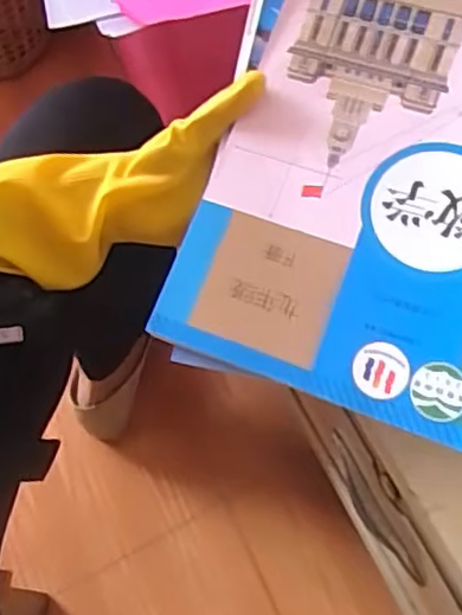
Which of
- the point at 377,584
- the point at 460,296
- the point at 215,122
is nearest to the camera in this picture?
the point at 460,296

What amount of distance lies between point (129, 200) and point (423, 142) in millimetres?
191

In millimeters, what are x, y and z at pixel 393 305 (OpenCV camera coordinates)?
(88, -3, 387)

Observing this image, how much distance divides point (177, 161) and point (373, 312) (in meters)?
0.157

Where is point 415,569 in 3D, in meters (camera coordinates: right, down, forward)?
(0.153, 0.212, 0.623)

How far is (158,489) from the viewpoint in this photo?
868mm

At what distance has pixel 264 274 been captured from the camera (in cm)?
40.1

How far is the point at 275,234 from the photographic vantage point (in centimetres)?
40.8

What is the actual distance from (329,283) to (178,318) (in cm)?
8.7

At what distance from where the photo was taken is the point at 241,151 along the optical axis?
1.389 feet

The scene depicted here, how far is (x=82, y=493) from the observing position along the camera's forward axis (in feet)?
2.830

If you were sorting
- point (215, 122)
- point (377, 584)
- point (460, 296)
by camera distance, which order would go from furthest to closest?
point (377, 584)
point (215, 122)
point (460, 296)

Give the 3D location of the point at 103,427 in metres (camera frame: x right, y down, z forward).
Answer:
(-0.149, 0.136, 0.875)

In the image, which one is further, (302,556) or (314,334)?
(302,556)

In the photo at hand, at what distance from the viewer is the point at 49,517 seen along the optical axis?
33.47 inches

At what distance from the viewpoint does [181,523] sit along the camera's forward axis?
2.824ft

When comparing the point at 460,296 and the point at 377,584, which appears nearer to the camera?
the point at 460,296

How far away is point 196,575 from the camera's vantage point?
0.843 m

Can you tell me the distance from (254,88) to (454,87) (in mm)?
119

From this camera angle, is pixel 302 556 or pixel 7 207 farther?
pixel 302 556

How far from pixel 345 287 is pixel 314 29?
0.168 m

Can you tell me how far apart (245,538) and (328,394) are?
51.8 cm

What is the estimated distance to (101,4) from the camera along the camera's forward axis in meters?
0.580
